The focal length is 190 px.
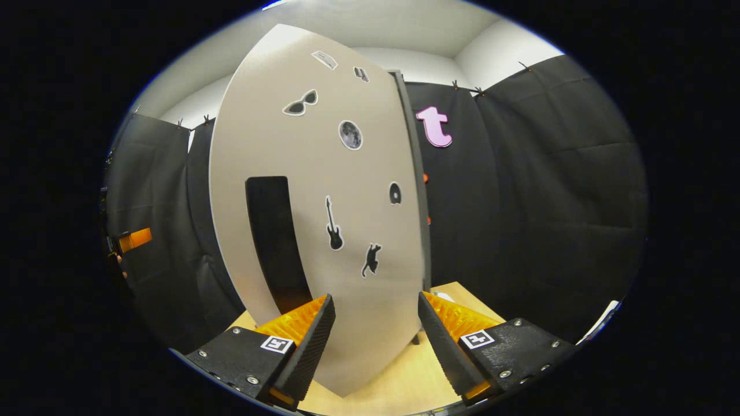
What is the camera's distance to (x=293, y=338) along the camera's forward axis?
0.076 metres

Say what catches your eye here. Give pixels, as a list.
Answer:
- cabinet door [324, 231]

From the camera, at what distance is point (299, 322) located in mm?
95
